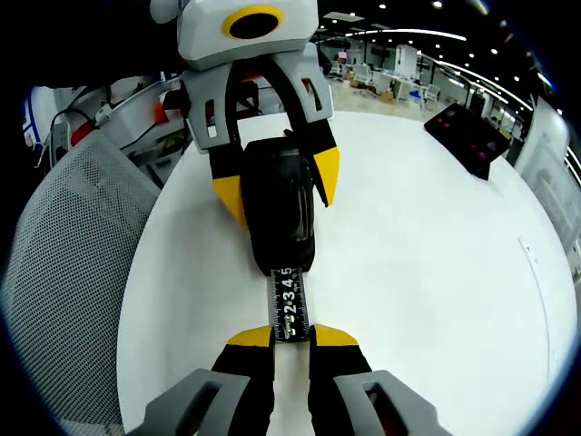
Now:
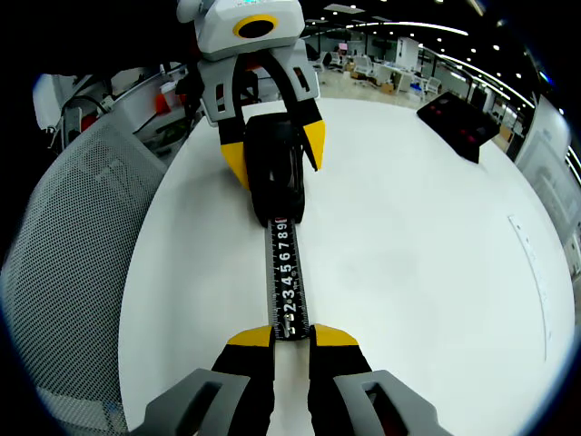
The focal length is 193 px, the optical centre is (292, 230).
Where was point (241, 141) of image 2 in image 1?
[238, 174]
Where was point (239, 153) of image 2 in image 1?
[235, 190]
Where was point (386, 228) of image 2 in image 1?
[401, 269]
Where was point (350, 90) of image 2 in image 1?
[350, 99]
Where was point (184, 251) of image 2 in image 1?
[179, 294]
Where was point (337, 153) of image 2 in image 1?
[346, 177]
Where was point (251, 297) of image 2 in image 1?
hidden
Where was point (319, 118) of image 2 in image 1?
[332, 144]
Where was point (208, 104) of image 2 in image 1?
[196, 127]
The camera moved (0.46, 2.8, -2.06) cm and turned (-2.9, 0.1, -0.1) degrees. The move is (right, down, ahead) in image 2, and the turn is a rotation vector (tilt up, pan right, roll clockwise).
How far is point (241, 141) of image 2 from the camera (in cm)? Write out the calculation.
Same point in image 1: (238, 174)
Lens distortion: too large to triangulate
Depth by eye ≈ 15.1 cm
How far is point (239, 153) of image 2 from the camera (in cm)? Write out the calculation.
Same point in image 1: (235, 190)
Lens distortion: too large to triangulate
Depth by eye ≈ 15.7 cm
